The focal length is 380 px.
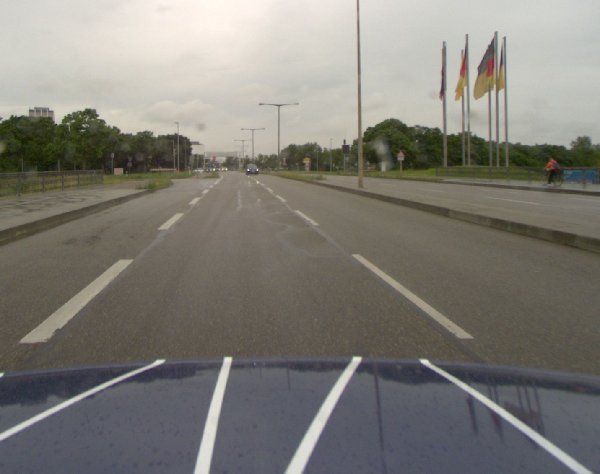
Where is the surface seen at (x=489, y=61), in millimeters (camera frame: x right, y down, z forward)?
(25551, -24326, 54904)

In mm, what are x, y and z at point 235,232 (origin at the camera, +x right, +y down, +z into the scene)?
(-1635, -109, 9280)

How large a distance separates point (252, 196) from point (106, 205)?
7099 millimetres

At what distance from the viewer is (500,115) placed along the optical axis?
5611 cm

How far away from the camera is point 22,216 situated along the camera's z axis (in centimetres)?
1034

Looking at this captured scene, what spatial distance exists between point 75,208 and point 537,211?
51.0ft

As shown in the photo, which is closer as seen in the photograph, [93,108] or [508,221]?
[508,221]

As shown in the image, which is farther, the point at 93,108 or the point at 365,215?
the point at 93,108

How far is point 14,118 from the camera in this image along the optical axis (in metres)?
48.8

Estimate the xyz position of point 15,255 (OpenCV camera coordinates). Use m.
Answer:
(-5.60, 0.43, 6.81)

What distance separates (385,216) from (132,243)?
23.9ft

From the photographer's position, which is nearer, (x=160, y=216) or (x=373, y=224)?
(x=373, y=224)

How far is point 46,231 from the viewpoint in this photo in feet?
30.6

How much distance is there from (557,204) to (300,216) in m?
10.7

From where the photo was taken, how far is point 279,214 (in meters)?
12.3

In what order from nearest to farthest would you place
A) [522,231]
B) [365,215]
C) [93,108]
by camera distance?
[522,231] < [365,215] < [93,108]

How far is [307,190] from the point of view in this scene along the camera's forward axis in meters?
22.0

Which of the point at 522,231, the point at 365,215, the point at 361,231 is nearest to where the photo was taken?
the point at 522,231

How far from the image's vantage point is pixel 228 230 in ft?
31.5

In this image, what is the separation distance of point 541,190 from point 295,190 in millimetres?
14228

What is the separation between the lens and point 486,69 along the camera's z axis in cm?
6098

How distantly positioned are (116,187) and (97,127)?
3357cm

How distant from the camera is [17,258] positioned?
658 cm
